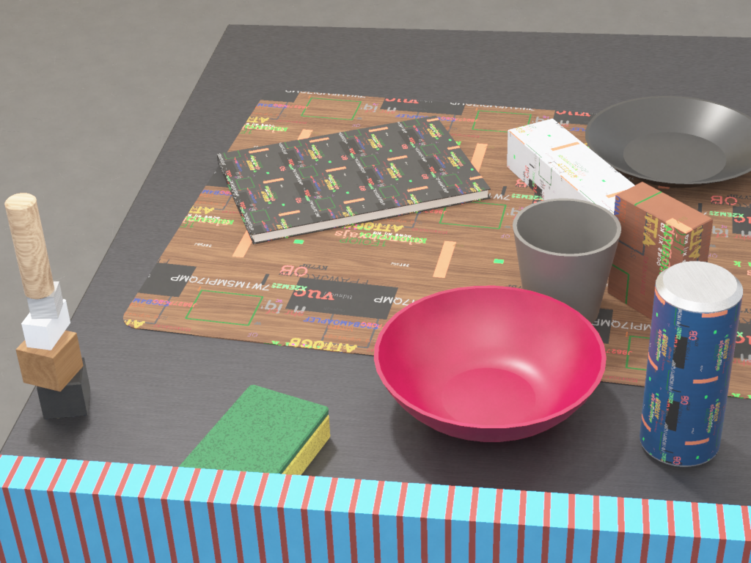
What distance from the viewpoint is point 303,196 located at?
116.3cm

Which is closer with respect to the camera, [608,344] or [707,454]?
[707,454]

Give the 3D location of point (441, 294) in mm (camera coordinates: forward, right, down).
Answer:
(978, 48, 9)

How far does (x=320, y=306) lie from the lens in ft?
3.43

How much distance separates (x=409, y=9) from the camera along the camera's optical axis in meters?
3.17

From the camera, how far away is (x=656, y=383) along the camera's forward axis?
0.86 metres

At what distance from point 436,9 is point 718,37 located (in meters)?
1.80

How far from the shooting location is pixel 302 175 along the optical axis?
3.914 feet

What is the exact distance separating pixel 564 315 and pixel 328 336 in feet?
0.59

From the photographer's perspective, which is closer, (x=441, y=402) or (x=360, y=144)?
(x=441, y=402)

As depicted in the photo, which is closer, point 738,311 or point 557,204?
point 738,311

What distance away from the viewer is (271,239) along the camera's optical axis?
3.693ft

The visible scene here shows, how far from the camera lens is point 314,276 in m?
1.08

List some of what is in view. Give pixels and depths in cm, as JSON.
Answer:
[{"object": "cup", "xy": [567, 236], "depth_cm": 103.0}, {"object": "block", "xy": [50, 363], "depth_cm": 91.0}]

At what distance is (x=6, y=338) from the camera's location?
2.15m

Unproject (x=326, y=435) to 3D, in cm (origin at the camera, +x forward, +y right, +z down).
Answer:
(91.3, -3.3, 10.5)

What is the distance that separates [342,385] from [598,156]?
334 millimetres

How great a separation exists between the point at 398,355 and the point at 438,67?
0.52 m
